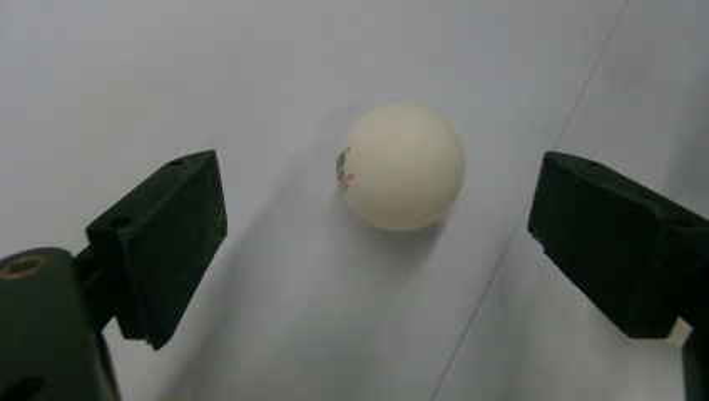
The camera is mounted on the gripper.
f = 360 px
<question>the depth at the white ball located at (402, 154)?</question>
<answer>98mm.</answer>
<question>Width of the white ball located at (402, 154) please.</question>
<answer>37mm.</answer>
